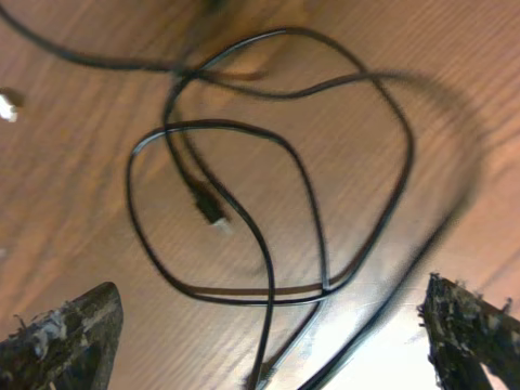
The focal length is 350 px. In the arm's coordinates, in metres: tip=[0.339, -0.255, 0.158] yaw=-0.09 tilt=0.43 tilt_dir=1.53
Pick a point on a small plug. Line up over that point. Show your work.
Small plug: at (210, 209)
Where the gripper would land: (271, 239)
Error right in the image ≈ -0.045 m
Error up in the image ≈ 0.022 m
Image right, in the arm's axes = (cos(yaw), sin(yaw)) = (cos(-0.09), sin(-0.09)) = (0.996, -0.090)
Image up, in the arm's axes = (-sin(yaw), cos(yaw)) = (0.090, 0.996)
Move = error right × image right + error up × image up = -0.045 × (0.996, -0.090) + 0.022 × (0.090, 0.996) = (-0.043, 0.026) m
Goal = tip + move = (0.339, -0.255) + (-0.043, 0.026) = (0.296, -0.229) m
Distance to move = √((-0.043)² + 0.026²) = 0.050 m
Already lined up (within 0.02 m)? 0.050 ≥ 0.02, so no
